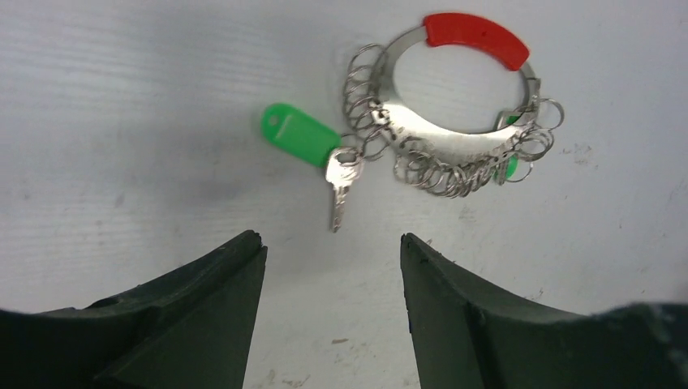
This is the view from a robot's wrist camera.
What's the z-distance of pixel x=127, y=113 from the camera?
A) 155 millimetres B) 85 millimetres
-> A) 155 millimetres
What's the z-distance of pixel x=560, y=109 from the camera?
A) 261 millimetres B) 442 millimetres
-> A) 261 millimetres
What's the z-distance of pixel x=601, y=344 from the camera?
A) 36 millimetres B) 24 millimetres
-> A) 36 millimetres
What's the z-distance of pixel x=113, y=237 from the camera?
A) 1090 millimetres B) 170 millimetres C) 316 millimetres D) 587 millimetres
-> B) 170 millimetres
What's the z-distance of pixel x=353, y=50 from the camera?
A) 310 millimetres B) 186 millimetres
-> B) 186 millimetres
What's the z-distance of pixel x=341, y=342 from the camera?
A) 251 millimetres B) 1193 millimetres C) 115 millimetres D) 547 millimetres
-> A) 251 millimetres
